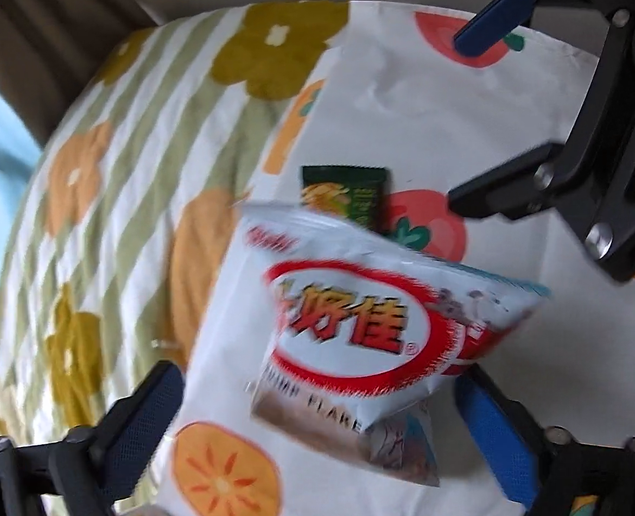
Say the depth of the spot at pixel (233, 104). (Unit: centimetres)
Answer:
52 centimetres
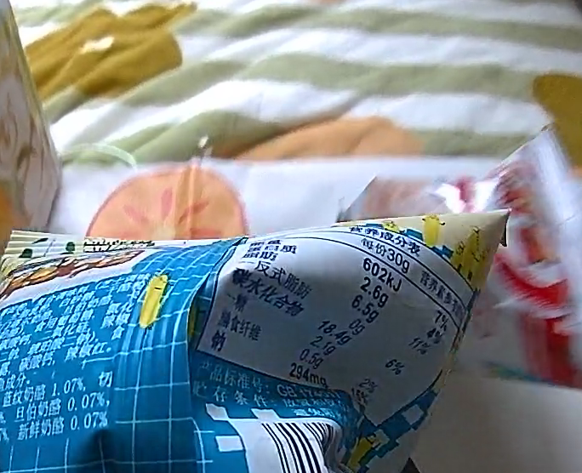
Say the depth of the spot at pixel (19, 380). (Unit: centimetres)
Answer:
7 centimetres
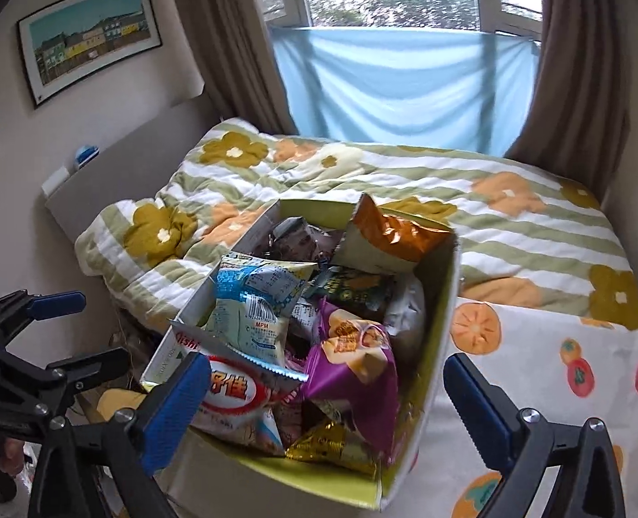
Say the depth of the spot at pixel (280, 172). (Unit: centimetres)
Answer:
110 centimetres
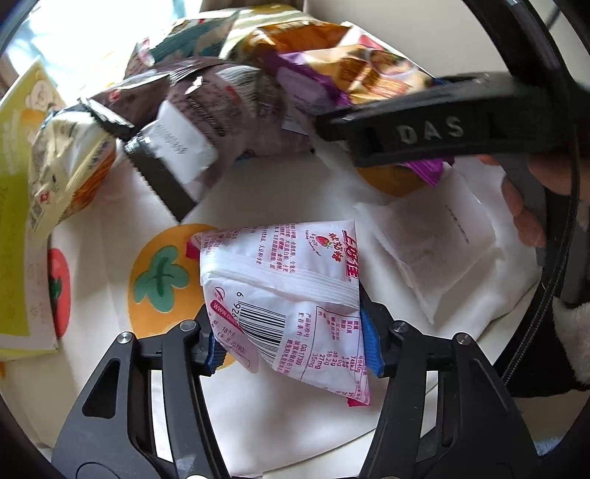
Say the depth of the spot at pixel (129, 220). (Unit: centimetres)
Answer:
13 centimetres
